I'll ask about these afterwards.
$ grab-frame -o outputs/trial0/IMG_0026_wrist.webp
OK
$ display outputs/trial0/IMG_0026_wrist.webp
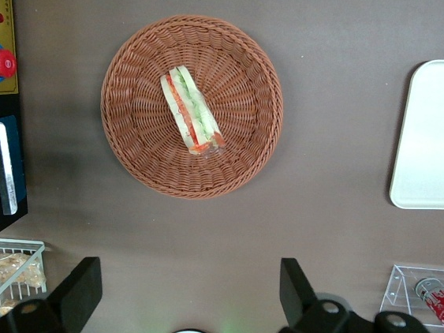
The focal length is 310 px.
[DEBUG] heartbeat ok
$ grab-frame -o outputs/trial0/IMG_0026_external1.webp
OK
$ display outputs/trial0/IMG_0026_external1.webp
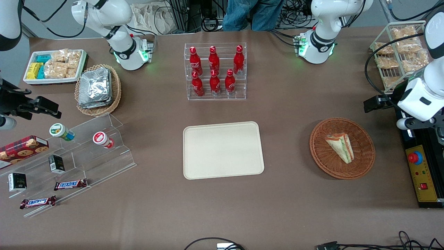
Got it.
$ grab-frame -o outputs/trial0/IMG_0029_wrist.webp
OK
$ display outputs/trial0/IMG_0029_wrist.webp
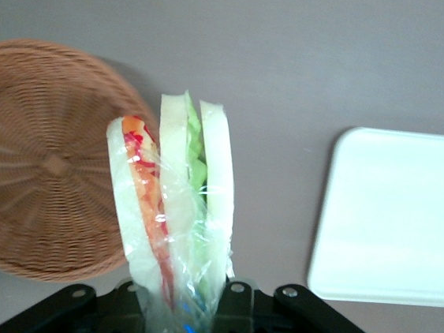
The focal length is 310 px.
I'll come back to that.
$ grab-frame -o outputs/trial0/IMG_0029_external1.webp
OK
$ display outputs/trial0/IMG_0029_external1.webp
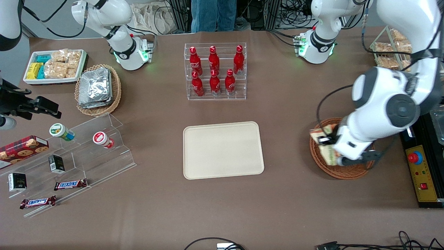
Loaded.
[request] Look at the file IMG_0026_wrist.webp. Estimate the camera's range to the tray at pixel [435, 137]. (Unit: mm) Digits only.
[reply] 540
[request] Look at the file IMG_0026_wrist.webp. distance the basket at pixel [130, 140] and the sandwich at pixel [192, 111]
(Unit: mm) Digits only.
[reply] 150
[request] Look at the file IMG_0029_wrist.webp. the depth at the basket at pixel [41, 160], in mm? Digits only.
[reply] 386
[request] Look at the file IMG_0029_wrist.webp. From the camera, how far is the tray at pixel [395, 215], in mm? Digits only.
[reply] 445
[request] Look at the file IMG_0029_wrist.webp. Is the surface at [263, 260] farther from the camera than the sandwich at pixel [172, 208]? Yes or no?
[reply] yes
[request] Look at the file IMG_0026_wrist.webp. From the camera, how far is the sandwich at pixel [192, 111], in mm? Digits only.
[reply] 445
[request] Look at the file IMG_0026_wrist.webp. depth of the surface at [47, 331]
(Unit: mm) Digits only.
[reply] 89
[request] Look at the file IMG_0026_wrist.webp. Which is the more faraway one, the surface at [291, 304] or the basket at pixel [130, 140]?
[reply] basket at pixel [130, 140]
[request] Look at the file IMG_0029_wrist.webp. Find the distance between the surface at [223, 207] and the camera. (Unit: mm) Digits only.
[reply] 122
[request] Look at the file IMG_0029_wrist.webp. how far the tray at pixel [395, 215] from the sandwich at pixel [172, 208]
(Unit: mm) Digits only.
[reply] 430
